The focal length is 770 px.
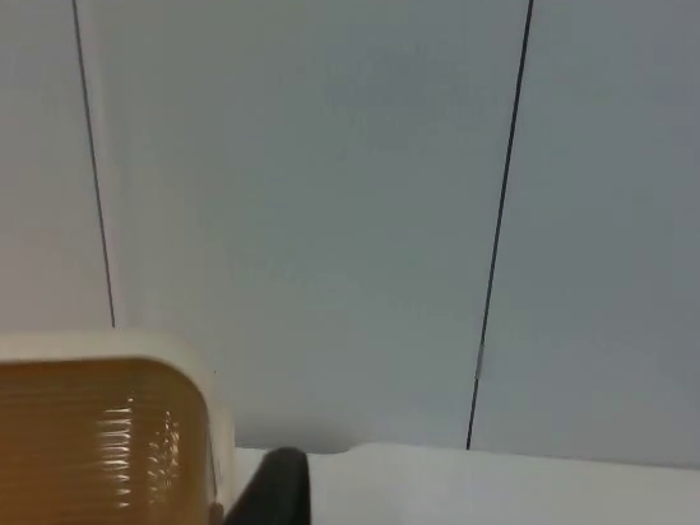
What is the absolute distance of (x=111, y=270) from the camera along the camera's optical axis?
81.6 cm

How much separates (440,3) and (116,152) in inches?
13.07

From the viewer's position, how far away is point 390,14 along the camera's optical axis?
0.673m

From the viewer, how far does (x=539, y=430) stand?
34.30 inches

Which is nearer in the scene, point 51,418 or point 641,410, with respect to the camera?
point 51,418

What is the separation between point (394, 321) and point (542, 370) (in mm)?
168

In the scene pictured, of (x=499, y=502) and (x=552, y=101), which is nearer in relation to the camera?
(x=552, y=101)

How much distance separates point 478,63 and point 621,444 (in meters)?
0.462

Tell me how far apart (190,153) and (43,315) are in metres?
0.262

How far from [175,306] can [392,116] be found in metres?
0.311

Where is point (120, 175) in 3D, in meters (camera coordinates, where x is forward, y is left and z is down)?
(0.765, 0.224, -0.085)

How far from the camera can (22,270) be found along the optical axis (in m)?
0.823

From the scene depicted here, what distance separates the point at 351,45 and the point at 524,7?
0.149 m

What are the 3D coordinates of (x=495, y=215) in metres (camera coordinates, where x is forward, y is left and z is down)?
(0.753, -0.140, -0.045)

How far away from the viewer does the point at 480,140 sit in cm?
71.9

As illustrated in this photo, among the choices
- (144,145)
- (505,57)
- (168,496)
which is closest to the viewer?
(168,496)

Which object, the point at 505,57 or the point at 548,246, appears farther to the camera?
the point at 548,246

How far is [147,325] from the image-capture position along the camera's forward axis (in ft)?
2.767

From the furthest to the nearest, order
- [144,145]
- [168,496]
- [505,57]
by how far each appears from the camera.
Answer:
1. [144,145]
2. [505,57]
3. [168,496]

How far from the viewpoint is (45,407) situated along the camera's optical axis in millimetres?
543

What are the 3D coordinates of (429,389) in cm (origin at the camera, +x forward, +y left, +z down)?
(85.6, -8.8, 14.1)

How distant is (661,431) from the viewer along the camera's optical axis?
33.83 inches

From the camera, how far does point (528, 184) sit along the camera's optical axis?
2.415 feet
